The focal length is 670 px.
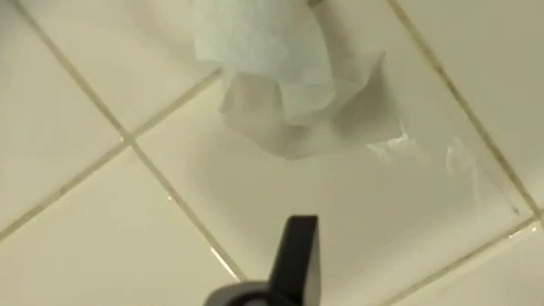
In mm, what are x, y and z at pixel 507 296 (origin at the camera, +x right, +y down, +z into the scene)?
(90, 55, 247)

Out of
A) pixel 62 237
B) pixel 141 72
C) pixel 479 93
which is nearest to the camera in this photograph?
pixel 479 93

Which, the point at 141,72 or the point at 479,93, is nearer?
the point at 479,93

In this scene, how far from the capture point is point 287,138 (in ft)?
0.823

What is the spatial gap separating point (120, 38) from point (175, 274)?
0.095 metres

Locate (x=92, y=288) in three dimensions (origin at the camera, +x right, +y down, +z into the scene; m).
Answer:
(-0.072, 0.056, 0.291)

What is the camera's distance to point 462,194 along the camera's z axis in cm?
24.0

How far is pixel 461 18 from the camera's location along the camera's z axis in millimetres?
223

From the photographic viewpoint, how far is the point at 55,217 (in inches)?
11.26

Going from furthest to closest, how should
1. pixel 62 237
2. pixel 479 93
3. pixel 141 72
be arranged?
pixel 62 237 > pixel 141 72 > pixel 479 93

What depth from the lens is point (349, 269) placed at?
26.0cm

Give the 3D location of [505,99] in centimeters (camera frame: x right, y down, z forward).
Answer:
(8.2, -1.9, 22.7)

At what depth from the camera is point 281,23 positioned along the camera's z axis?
0.226 meters

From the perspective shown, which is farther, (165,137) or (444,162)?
(165,137)

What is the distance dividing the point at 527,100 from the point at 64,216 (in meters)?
0.186

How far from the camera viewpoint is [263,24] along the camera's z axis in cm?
22.4

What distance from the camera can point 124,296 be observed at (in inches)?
11.37

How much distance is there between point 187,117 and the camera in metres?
0.259

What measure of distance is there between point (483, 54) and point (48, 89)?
16.2 cm

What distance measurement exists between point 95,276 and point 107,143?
0.058 meters

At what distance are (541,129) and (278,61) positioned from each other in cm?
9.5

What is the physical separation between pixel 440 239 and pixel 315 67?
80mm
